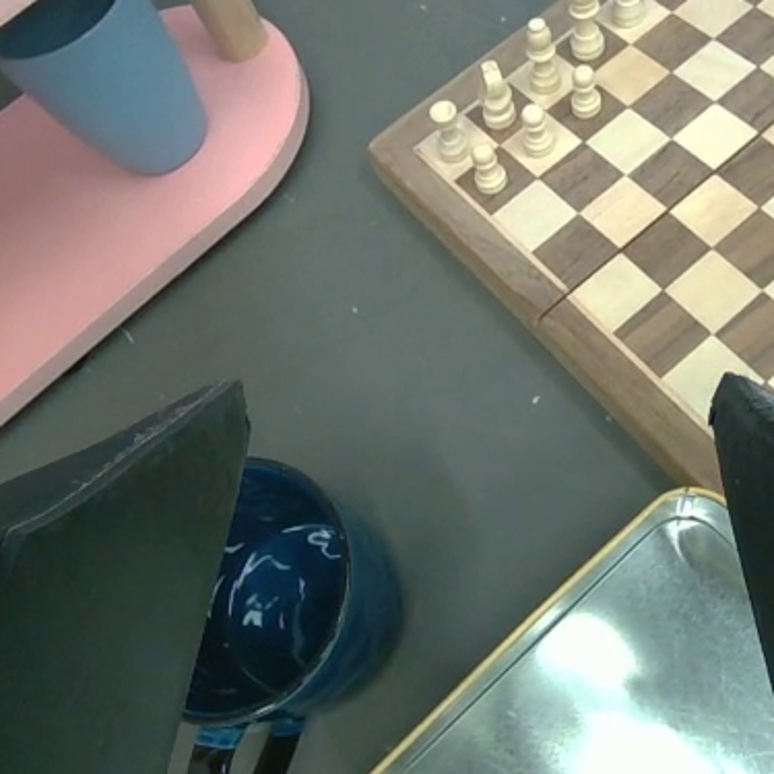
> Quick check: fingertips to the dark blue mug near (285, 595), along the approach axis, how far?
44 millimeters
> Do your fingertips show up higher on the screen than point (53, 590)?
yes
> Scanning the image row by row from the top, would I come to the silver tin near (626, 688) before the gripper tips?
no
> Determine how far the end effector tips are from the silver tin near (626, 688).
218 millimeters
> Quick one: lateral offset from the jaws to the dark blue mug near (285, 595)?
left: 82 millimeters
